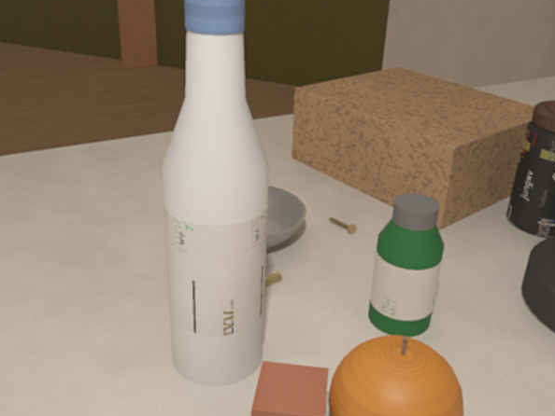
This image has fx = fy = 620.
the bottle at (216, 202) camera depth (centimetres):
33.0
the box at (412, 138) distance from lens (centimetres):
57.5
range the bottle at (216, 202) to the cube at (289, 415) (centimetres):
11.7
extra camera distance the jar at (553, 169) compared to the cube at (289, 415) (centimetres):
21.9
